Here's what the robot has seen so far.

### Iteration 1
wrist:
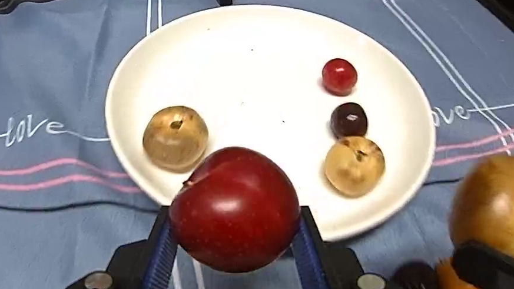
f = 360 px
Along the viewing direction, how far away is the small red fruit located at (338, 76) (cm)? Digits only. 30
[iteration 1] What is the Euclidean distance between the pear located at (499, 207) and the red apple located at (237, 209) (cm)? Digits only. 9

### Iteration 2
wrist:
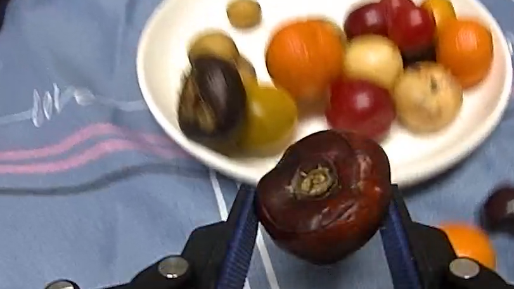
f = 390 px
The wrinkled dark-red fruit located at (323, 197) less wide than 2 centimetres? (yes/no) No.
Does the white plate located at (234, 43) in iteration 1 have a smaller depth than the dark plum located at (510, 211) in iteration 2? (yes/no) No.
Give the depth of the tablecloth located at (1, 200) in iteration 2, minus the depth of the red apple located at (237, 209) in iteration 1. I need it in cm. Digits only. 9
